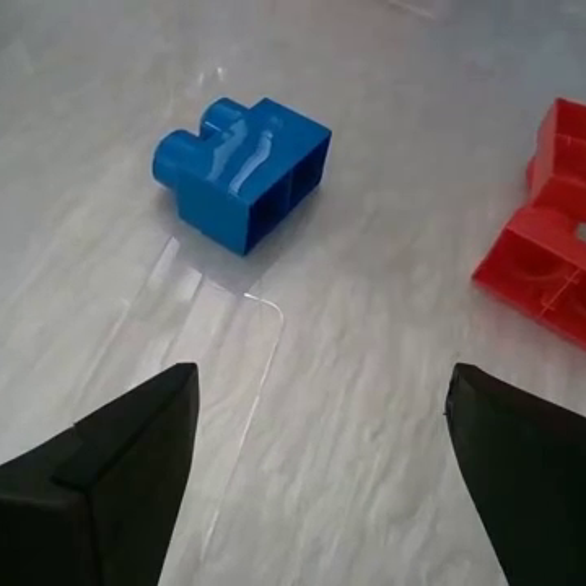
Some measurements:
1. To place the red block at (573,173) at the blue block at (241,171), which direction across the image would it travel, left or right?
Left
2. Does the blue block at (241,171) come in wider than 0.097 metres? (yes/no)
No
